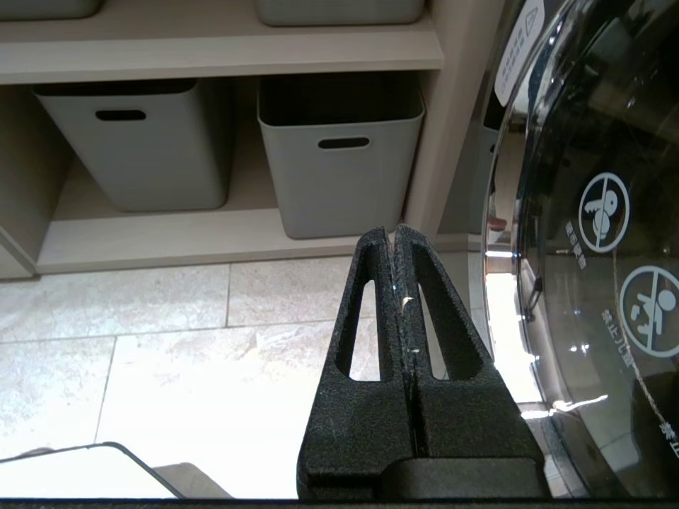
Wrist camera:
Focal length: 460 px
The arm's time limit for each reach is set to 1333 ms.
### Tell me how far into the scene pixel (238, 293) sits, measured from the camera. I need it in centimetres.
about 90.7 centimeters

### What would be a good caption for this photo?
A black gripper points toward a low shelf of grey bins beside a glossy, dark round door.

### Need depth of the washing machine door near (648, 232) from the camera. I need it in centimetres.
about 26.4 centimeters

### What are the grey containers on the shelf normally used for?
They are normally used for storing or carrying household items such as laundry.

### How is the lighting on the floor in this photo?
The floor is brightly lit, with part of it washed out to white near the bottom.

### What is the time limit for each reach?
The time limit for each reach is 1333 ms.

